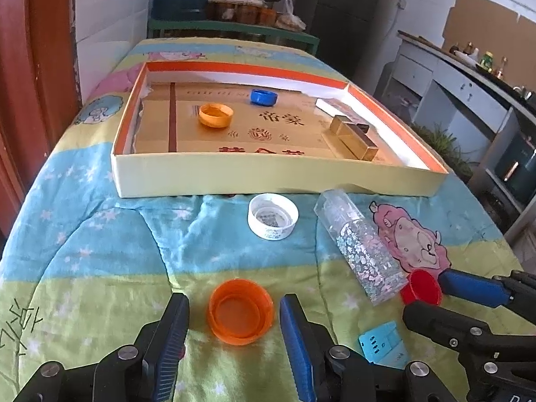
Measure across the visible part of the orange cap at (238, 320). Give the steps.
Actual span ≈ 3.1 cm
Opposite edges: (234, 345), (246, 279)
Apparent span = √((246 - 234)² + (345 - 279)²) = 67 px
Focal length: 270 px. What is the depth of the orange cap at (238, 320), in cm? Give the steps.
Distance from the camera = focal length × actual span / apparent span = 270 × 3.1 / 67 = 12.5 cm
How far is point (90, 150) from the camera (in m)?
0.20
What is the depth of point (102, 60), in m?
0.33
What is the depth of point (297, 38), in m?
1.03
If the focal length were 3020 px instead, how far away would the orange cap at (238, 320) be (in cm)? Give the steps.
Distance from the camera = focal length × actual span / apparent span = 3020 × 3.1 / 67 = 139.7 cm
